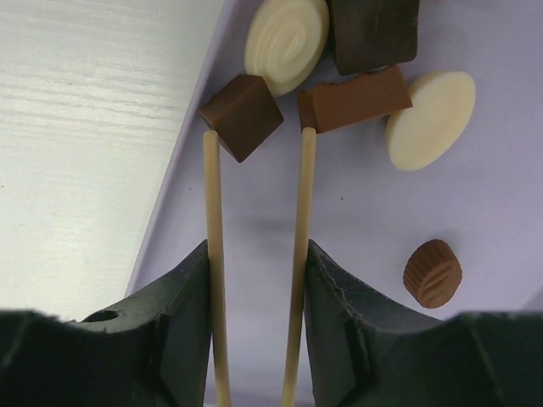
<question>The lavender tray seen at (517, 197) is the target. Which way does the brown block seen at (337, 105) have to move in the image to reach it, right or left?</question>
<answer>right</answer>
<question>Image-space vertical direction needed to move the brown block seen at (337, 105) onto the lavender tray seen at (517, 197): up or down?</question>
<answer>down</answer>
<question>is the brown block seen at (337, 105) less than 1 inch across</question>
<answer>yes</answer>
